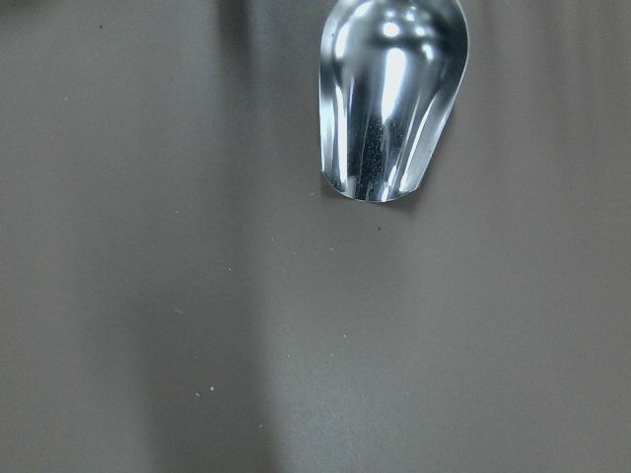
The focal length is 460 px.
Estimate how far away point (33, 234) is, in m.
0.329
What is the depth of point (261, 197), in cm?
33.4
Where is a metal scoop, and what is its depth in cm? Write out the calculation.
Pixel: (392, 94)
Opposite edges: (319, 101), (455, 101)
Size in the image = 455 - 319 = 136 px
Actual size ≈ 9.3 cm
Depth = focal length * actual size / size in the image = 460 * 9.3 / 136 = 31.5 cm
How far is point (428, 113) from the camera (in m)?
0.316
